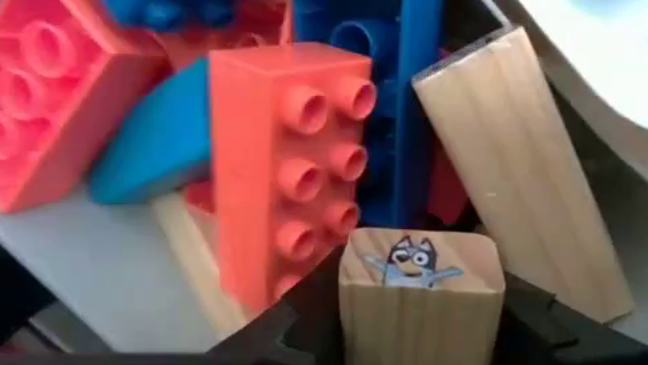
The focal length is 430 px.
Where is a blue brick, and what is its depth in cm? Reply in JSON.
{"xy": [378, 68], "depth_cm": 9.9}
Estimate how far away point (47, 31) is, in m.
0.102
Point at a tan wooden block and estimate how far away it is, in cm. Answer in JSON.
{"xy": [419, 328], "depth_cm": 7.6}
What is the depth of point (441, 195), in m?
0.124
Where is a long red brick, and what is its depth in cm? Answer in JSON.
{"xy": [290, 167], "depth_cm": 9.0}
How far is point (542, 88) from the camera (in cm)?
8.9
